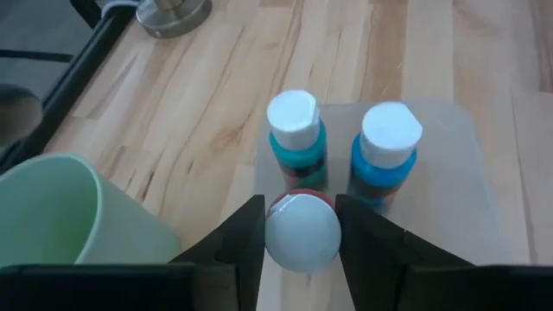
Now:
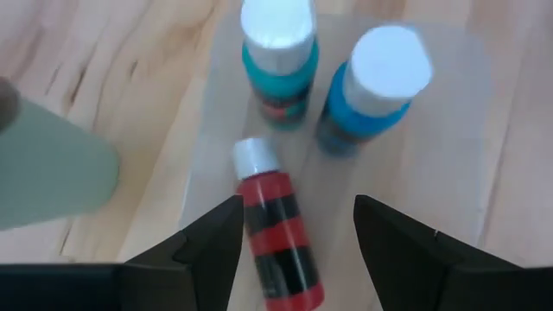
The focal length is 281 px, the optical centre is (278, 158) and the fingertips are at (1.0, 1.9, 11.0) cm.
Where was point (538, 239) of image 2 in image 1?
out of view
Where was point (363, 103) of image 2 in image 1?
[379, 158]
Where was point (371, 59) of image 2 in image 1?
[376, 125]
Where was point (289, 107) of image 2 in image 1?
[310, 175]
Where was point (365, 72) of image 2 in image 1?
[374, 135]
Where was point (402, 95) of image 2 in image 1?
[405, 145]
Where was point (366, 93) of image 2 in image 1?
[379, 150]
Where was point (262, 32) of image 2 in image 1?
[282, 121]
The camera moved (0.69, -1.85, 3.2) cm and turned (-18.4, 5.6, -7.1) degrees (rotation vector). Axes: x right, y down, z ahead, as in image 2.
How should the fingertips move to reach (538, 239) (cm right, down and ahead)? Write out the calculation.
Match in image 1: out of view, so can't triangulate
Depth ≈ 17.6 cm
Right of the camera ≈ 16.6 cm
Down from the camera ≈ 5.2 cm
Offset = (right, down, depth) - fingertips = (16.6, 5.2, 17.6) - (1.0, 1.9, 11.0) = (15.6, 3.3, 6.6) cm
Between the fingers? no
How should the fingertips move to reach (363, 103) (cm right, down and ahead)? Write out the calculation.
Match in image 1: (379, 158)
Lens distortion: small
With the camera's turn undone = (379, 158) rotated by (18.4, -5.6, 7.1) degrees = (358, 78)
Disparity in y = 78 - 103 = -25 px
Pixels from centre = 78 - 158 = -80 px
Depth = (focal length · move down - pixels from centre · move ahead) / disparity = (281 · (-1.85) - (-80) · 3.2) / (-25) = (-519.85 - (-256)) / (-25) = -263.85 / (-25) = 10.6 cm
Right of the camera = (x - centre x) · depth / focal length = (363 - 278) · 10.6 / 281 = 3.2 cm
Down from the camera = (y - centre y) · depth / focal length = (103 - 158) · 10.6 / 281 = -2.1 cm
Offset = (right, down, depth) - fingertips = (3.2, -2.1, 10.6) - (1.0, 1.9, 11.0) = (2.2, -4.0, -0.4) cm
Between the fingers? no
